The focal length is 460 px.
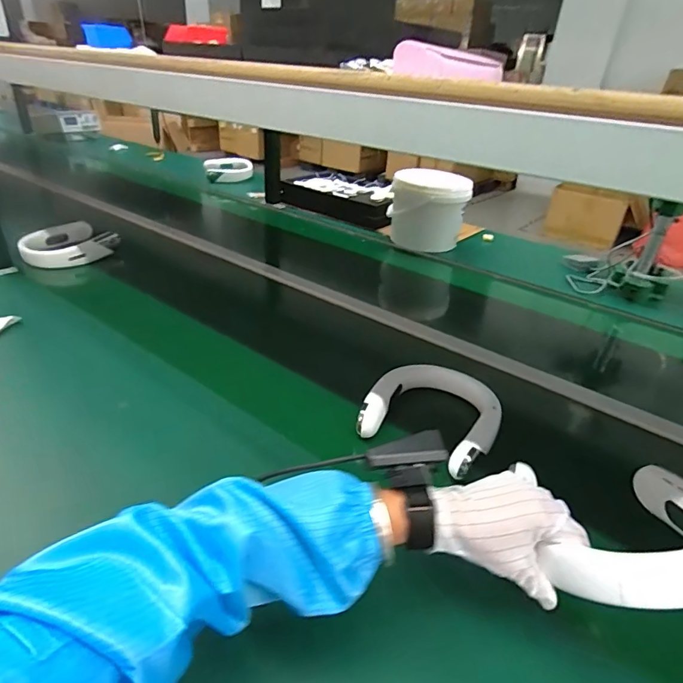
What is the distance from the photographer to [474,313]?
241.7cm

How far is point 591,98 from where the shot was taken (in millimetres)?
289

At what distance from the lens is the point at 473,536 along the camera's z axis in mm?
375

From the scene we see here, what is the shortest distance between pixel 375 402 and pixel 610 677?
0.383m

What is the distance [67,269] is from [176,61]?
81.6 centimetres

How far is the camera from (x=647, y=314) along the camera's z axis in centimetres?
116.6

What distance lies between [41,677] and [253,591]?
16.2cm

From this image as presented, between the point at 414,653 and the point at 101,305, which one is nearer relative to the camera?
the point at 414,653

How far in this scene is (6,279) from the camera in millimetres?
1057

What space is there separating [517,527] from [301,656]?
9.27 inches

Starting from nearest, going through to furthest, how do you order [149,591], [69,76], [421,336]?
[149,591] < [69,76] < [421,336]

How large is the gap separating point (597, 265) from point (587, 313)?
18.1 centimetres

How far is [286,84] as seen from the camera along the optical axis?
427mm

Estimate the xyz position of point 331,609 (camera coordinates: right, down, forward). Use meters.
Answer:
(-0.008, 0.209, 0.358)

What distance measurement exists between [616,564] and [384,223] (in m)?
1.337

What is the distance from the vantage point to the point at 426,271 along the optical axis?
1.419 meters

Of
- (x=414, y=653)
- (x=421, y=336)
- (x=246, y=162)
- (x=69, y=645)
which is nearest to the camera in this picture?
(x=69, y=645)

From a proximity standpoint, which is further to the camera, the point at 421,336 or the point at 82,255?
the point at 82,255

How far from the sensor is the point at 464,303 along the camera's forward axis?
2436 mm

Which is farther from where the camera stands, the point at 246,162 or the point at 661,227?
the point at 246,162

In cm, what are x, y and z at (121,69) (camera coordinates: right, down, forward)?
(-27.4, -33.8, 57.0)

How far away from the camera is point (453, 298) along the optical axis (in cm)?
243.0

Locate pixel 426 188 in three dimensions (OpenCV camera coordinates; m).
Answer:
(0.244, -0.437, 1.311)
